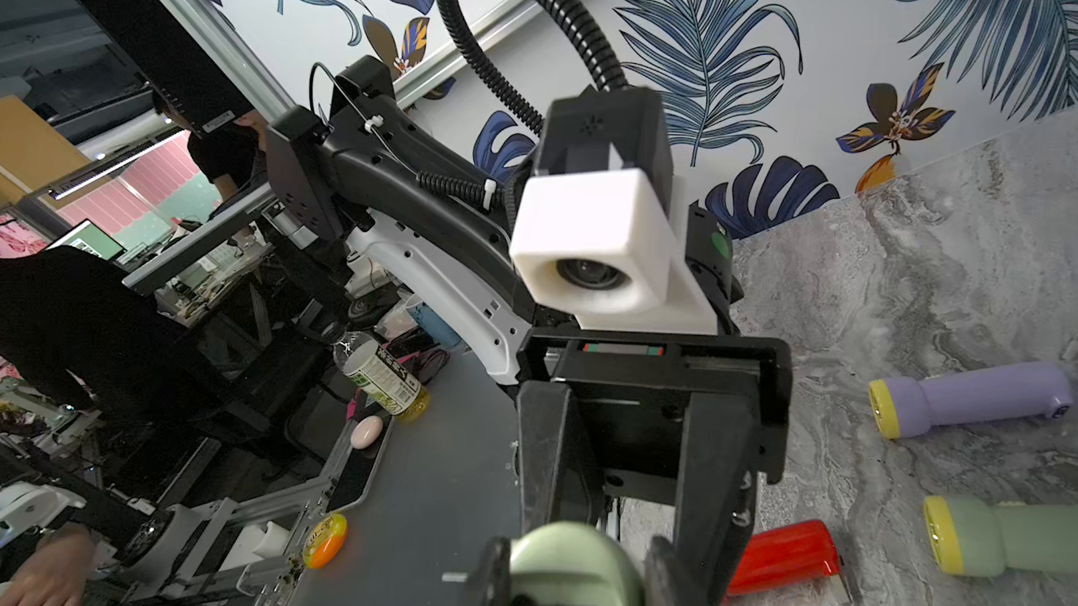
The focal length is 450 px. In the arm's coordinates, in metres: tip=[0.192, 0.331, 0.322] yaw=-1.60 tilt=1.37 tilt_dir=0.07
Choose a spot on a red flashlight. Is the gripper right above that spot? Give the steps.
Red flashlight: pixel (790, 555)
Where the gripper would land: below the picture
Offset right in the picture ~ 0.030 m
Offset up in the picture ~ 0.108 m
Picture right, in the arm's axes = (cos(yaw), sin(yaw)) = (cos(-1.60), sin(-1.60)) = (-0.029, -1.000)
Picture up, in the arm's axes = (-sin(yaw), cos(yaw)) = (1.000, -0.029)
Move = offset right * picture right + offset up * picture up = 0.030 * (-0.029, -1.000) + 0.108 * (1.000, -0.029) = (0.107, -0.033) m
Target = tip + move = (0.192, 0.331) + (0.107, -0.033) = (0.299, 0.298) m
Distance to move = sqrt(0.107**2 + (-0.033)**2) = 0.112 m
Lined up (within 0.02 m)? 0.112 >= 0.02, so no
